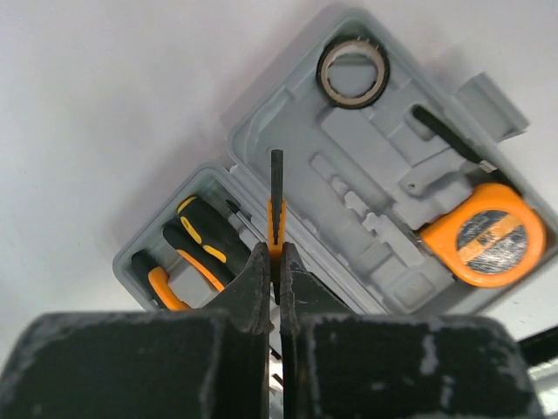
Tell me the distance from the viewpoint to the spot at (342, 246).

9.4 in

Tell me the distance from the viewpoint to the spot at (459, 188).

8.3 in

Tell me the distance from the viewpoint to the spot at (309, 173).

9.3 in

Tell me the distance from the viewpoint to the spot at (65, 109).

10.3 in

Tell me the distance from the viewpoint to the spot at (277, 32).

9.0 in

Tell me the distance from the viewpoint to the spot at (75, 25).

9.8 in

